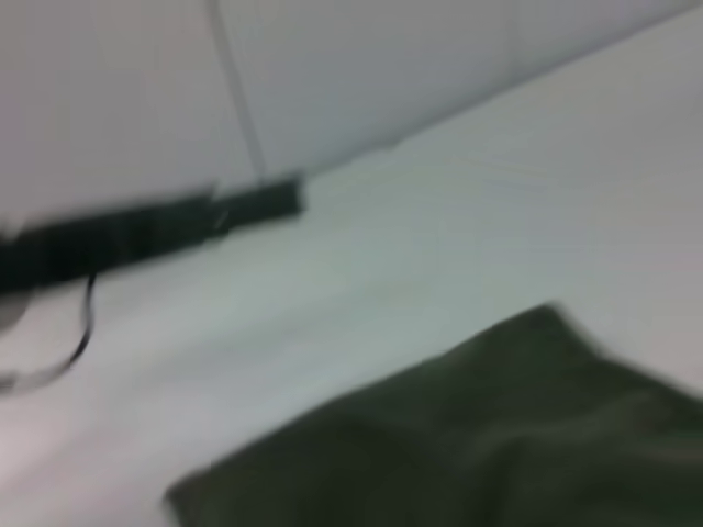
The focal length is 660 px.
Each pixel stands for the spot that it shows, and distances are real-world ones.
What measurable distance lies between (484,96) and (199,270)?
19.41 inches

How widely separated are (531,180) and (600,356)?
28.1 cm

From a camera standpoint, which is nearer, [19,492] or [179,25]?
[19,492]

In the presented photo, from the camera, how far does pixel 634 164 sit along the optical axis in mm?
590

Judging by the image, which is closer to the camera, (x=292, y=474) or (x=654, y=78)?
(x=292, y=474)

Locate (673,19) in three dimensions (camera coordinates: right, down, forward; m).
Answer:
(0.465, -0.364, 0.988)

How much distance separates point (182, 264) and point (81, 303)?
0.100m

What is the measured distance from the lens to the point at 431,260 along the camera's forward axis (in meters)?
0.531

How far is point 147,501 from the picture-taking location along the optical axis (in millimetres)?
369

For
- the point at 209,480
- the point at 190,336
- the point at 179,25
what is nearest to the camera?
the point at 209,480

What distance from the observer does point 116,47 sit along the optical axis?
705 millimetres

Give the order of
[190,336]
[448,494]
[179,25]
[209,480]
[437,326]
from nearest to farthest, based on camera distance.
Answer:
[448,494], [209,480], [437,326], [190,336], [179,25]

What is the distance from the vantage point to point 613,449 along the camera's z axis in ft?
1.011

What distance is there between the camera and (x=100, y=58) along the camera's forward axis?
2.302 feet

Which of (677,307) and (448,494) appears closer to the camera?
(448,494)

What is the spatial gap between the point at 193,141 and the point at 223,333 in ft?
1.093

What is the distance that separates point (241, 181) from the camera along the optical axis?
2.661ft

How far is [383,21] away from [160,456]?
0.605 metres

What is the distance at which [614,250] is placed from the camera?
0.472m

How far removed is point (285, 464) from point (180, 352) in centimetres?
18.6

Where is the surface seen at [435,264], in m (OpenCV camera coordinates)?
(0.061, -0.002, 0.524)

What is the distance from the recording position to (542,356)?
1.227 feet

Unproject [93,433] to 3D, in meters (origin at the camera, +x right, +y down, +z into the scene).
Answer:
(-0.173, 0.110, 0.442)
